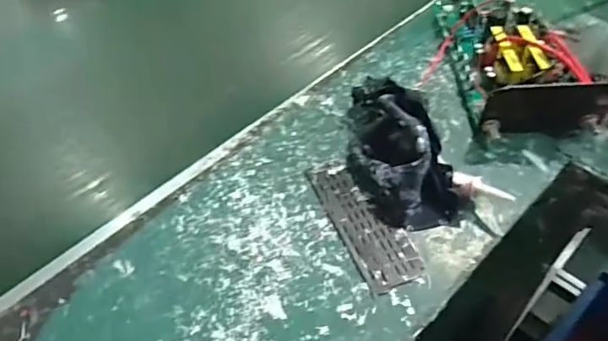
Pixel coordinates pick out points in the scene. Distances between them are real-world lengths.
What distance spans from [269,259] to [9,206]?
0.856 meters

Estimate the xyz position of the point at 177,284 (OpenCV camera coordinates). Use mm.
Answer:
(-115, 103, 437)

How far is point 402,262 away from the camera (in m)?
0.439

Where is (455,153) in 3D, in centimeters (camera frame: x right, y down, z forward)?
(16.4, -1.9, 52.1)

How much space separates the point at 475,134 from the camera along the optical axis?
53.5cm

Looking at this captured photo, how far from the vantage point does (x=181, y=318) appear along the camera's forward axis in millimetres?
415

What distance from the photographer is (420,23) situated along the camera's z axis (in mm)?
669

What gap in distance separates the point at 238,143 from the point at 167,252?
152 millimetres

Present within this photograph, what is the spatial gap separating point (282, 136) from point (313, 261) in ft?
0.534

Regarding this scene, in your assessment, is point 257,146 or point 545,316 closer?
point 257,146

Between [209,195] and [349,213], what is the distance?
145mm

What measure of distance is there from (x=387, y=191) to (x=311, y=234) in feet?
0.285

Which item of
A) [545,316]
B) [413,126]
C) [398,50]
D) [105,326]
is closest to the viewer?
[105,326]

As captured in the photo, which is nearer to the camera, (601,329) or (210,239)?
(210,239)

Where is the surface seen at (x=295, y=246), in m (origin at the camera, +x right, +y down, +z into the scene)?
(-0.008, 0.072, 0.457)

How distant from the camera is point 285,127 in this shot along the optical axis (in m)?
0.556

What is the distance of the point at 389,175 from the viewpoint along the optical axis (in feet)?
1.503

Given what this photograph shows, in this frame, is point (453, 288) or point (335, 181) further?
point (335, 181)

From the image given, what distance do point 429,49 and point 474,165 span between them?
7.86 inches

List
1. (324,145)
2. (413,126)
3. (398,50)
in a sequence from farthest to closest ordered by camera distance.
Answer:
(398,50) → (324,145) → (413,126)

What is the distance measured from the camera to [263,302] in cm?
42.1

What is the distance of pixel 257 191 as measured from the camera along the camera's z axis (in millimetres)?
499

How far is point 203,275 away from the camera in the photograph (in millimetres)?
440
